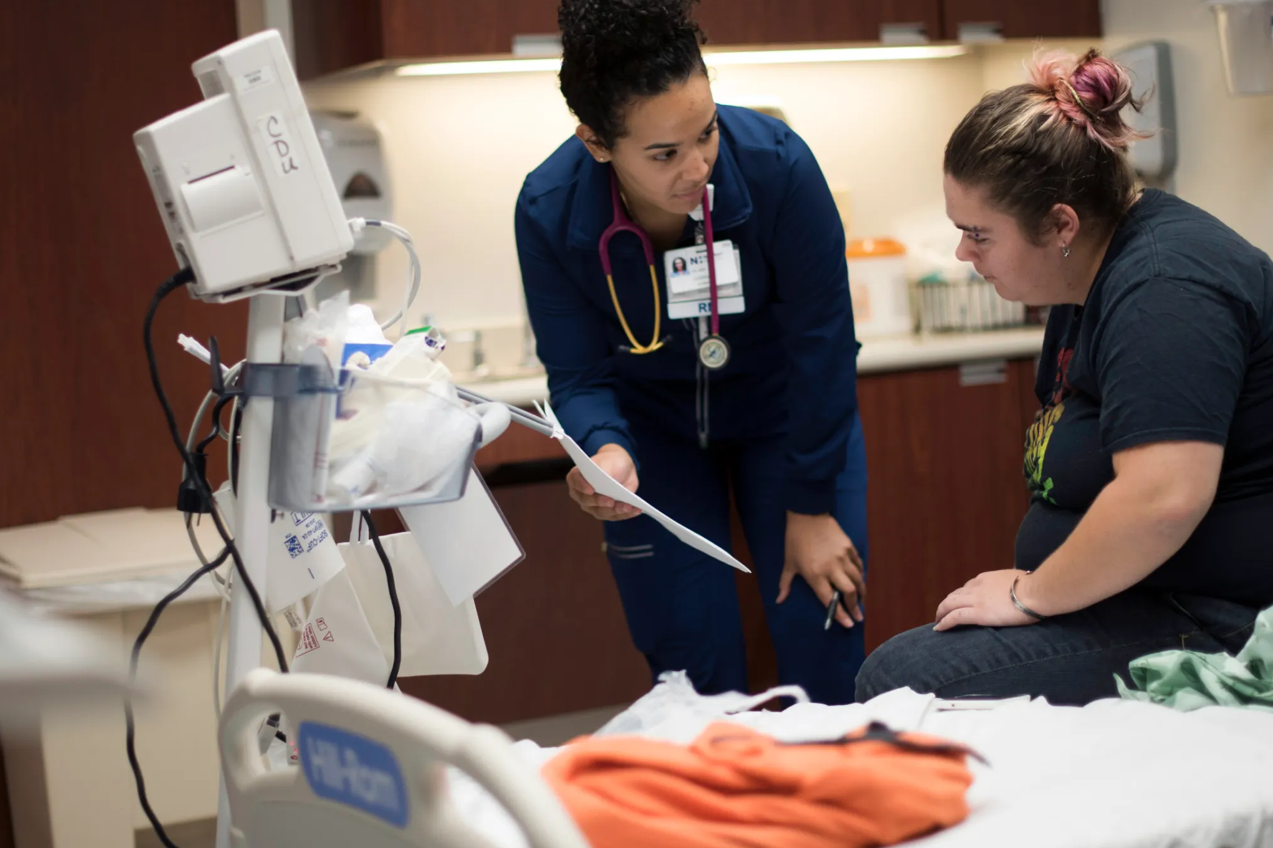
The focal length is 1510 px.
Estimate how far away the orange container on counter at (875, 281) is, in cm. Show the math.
Edges: (873, 237), (884, 336)
Actual span: about 25.3 cm
Span in the image = sqrt((884 - 873)^2 + (336 - 237)^2) = 100 px
Depth = focal length * actual span / span in the image = 1510 * 25.3 / 100 = 382.0 cm
